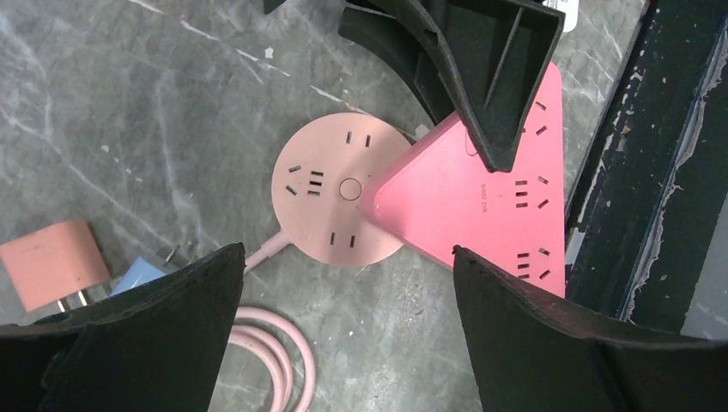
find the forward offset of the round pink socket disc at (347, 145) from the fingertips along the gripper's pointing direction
Roughly 10.3 cm.

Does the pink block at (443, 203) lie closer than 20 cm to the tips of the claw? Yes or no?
Yes.

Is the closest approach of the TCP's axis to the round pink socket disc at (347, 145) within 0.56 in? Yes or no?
No.

